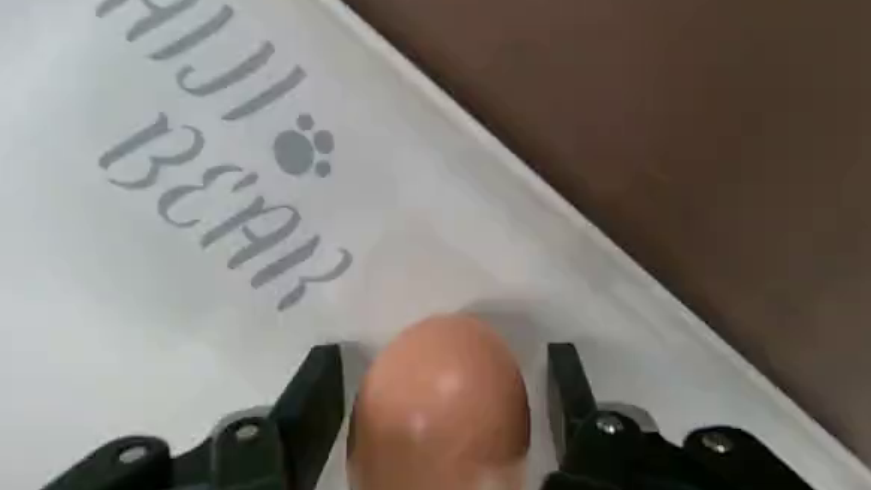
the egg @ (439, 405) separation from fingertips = 3.0 centimetres
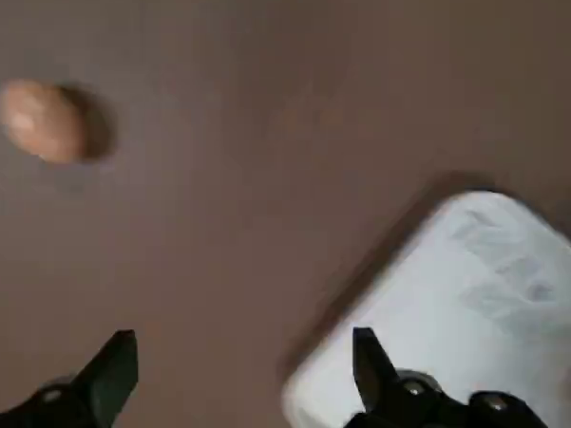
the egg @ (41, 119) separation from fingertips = 19.1 centimetres
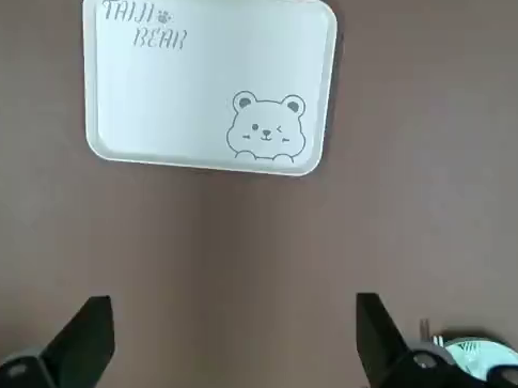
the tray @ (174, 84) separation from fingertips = 41.2 centimetres
